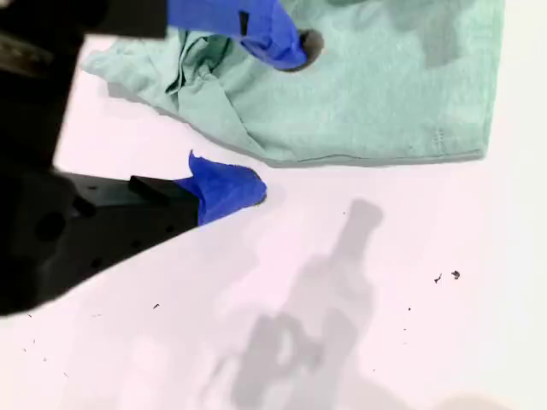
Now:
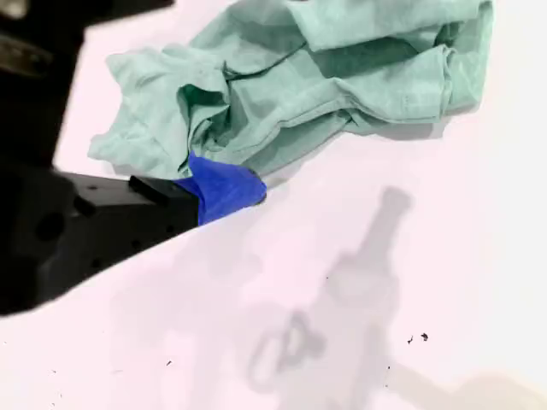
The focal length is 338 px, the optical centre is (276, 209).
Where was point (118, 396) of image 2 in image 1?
[50, 387]
